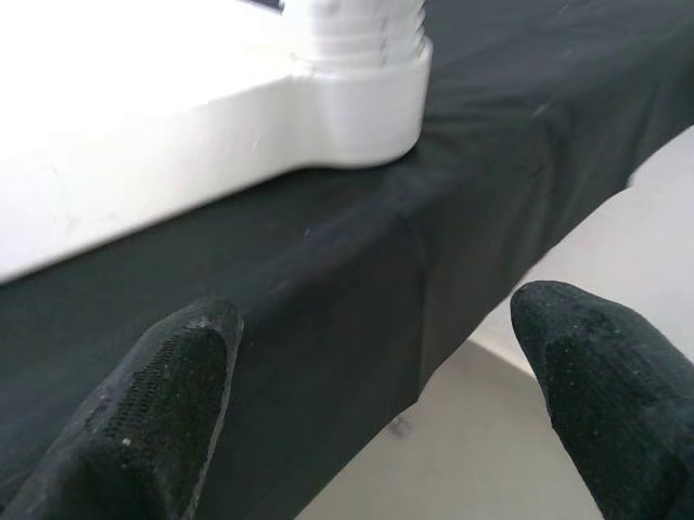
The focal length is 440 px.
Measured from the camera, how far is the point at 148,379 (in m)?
0.068

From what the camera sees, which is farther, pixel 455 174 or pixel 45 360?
pixel 455 174

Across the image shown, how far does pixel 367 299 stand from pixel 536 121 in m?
0.150

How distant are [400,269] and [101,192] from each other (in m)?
0.120

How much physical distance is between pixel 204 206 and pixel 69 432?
141 mm

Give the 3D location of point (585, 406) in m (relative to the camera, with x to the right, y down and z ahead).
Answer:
(0.038, 0.024, 0.073)

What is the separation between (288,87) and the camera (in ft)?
0.599

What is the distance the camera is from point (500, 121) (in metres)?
0.246

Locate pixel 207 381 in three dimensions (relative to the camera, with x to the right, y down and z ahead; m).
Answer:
(-0.026, 0.021, 0.079)

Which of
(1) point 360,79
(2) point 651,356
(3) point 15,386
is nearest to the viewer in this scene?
(2) point 651,356

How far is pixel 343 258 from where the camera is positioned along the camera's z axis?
0.174 meters

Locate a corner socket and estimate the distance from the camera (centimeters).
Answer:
(362, 66), 18.1 centimeters

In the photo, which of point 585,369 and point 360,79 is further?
point 360,79

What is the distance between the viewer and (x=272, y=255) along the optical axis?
171mm

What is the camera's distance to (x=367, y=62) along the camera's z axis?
180mm

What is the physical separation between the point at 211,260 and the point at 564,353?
0.129 m

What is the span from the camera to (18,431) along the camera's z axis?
0.119m

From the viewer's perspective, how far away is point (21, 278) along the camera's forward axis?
0.155 metres
